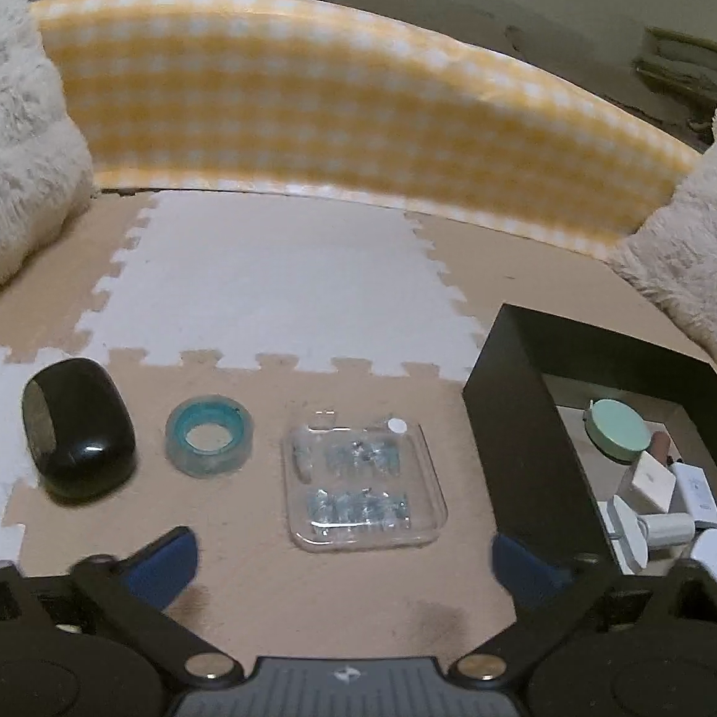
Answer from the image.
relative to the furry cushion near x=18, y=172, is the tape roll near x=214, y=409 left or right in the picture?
Right.

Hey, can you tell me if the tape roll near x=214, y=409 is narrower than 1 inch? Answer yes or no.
No.

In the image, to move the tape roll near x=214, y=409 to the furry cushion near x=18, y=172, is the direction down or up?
Up.

